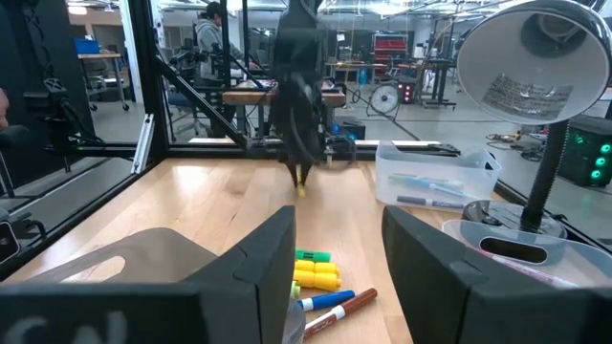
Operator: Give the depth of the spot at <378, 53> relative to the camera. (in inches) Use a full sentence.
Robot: The spot at <378, 53> has a depth from the camera of 161.9 in.
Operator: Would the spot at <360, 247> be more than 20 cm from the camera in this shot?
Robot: Yes
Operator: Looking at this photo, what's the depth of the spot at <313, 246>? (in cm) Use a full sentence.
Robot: The camera sees the spot at <313, 246> at a depth of 44.1 cm.
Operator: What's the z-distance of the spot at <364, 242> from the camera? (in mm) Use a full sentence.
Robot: Seen from the camera, the spot at <364, 242> lies at a depth of 447 mm.
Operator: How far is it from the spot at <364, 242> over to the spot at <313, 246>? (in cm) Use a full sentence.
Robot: A string stretched from the spot at <364, 242> to the spot at <313, 246> would measure 7.5 cm.
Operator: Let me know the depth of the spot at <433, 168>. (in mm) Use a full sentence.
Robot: Relative to the camera, the spot at <433, 168> sits at a depth of 542 mm.
